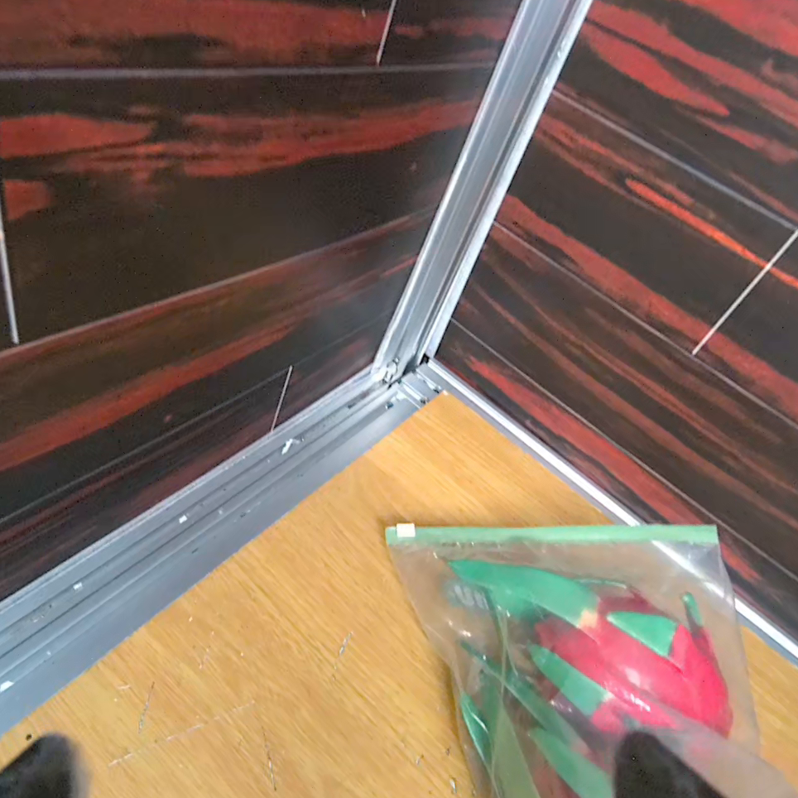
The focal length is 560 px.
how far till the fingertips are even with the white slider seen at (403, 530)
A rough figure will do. Roughly 12 inches.
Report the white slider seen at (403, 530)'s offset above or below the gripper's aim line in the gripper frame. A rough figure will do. It's 6 inches down in the gripper's frame.
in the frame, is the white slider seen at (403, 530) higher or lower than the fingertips The white slider seen at (403, 530) is higher in the frame.
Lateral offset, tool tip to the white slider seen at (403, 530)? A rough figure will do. Looks like 2 inches to the right.
